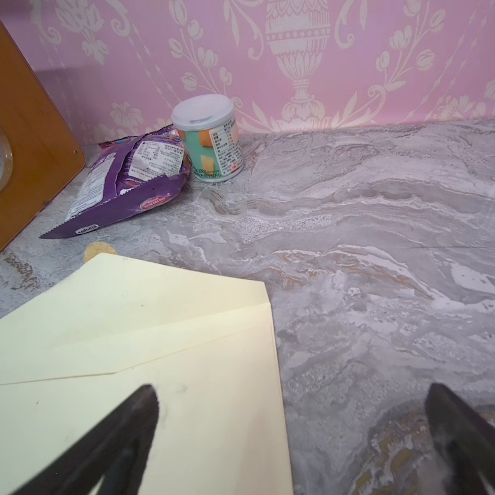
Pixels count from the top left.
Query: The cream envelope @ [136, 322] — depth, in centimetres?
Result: Roughly 21.3 cm
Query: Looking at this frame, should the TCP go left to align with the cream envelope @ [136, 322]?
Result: Yes
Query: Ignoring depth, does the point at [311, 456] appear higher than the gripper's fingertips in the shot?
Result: No
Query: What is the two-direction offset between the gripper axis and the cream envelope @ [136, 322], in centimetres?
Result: Left by 11.9 cm, then down by 5.8 cm
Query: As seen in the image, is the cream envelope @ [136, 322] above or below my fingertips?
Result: Above
